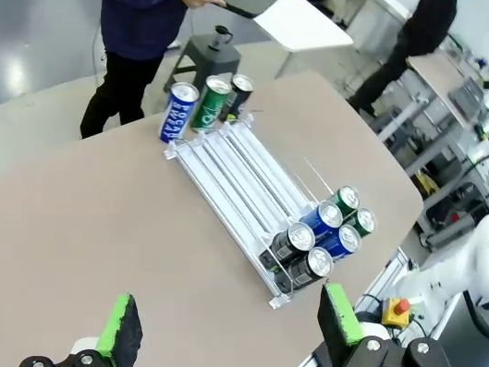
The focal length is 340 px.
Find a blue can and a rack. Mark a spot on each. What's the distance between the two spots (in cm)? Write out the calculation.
Blue can: at (184, 95), depth ≈ 60.1 cm
Rack: at (254, 197), depth ≈ 69.7 cm
Difference across the image ≈ 23.6 cm
Depth difference = 69.7 − 60.1 = 9.6 cm
Straight-line distance = √(difference across the image² + depth difference²) = √(23.6² + 9.6²) = 25.5 cm
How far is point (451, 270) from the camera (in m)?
0.723
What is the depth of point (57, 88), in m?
1.757
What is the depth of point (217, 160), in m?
0.710
